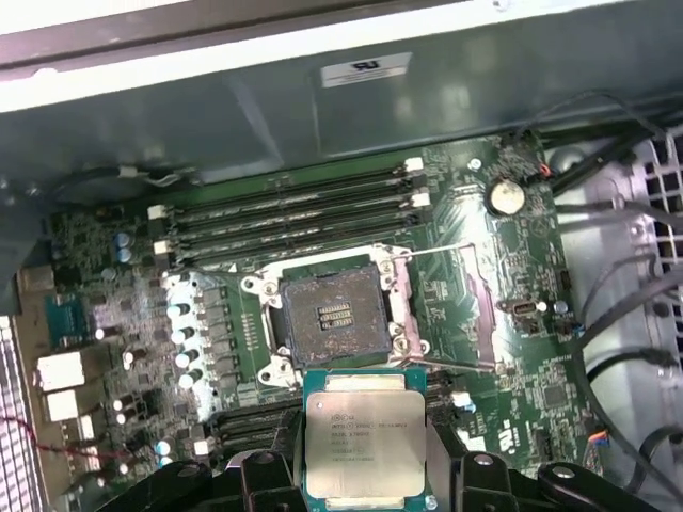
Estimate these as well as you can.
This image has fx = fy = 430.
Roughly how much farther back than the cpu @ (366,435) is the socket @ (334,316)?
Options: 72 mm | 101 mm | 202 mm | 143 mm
101 mm

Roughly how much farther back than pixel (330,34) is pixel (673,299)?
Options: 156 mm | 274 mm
156 mm

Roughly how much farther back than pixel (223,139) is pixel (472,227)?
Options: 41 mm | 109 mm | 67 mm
67 mm

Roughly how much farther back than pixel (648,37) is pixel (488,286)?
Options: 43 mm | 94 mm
94 mm

